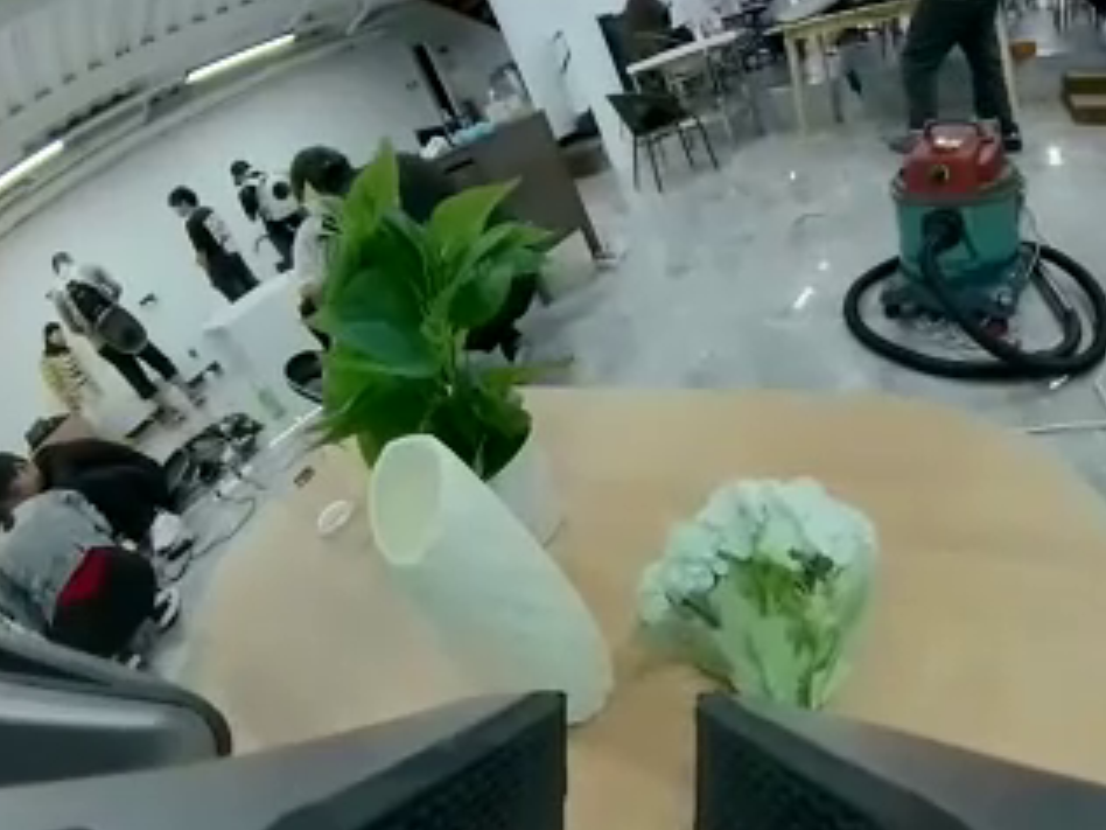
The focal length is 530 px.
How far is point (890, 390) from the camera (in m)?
1.114
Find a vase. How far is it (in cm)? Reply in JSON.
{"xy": [484, 572], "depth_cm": 23.2}
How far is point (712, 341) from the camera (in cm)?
154.9
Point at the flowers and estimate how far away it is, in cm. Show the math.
Position in the image: (764, 572)
Edges: (675, 526), (858, 636)
Span in pixels = √((858 − 675)² + (636 − 526)²) = 214 px
Physical span ≈ 11.3 cm
Depth = focal length × physical span / span in pixels = 530 × 11.3 / 214 = 28.0 cm
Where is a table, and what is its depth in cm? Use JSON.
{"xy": [1055, 597], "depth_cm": 26.2}
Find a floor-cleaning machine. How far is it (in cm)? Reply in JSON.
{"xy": [960, 267], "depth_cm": 109.7}
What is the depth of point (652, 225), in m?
2.666
